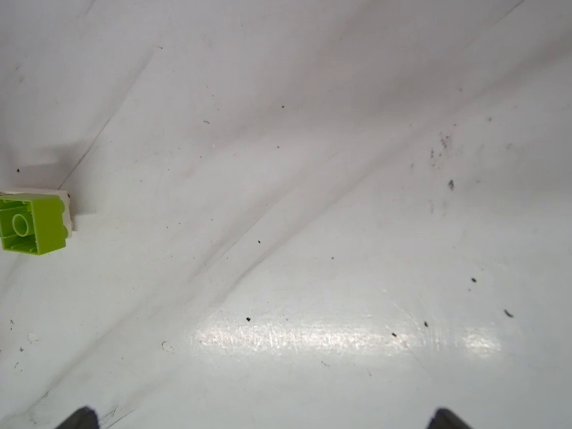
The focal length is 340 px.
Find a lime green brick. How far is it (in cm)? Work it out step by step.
Location: (28, 212)
Edges: (27, 193), (37, 254)
Size in the image = sqrt((37 - 27)^2 + (254 - 193)^2) = 62 px
Actual size ≈ 3.6 cm
Distance = focal length * actual size / size in the image = 340 * 3.6 / 62 = 19.7 cm
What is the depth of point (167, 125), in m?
0.201
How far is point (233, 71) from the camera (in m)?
0.182
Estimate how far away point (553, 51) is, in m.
0.137
